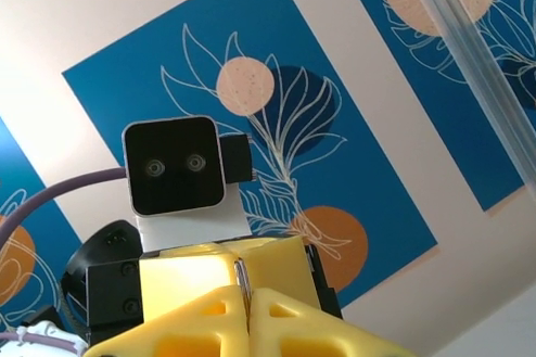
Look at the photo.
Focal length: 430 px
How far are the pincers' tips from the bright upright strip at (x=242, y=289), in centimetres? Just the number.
0.5
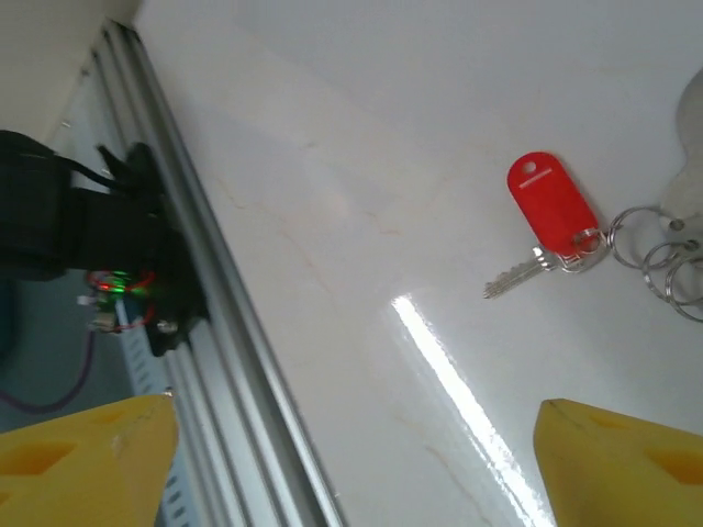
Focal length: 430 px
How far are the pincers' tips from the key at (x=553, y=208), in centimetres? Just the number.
12.6
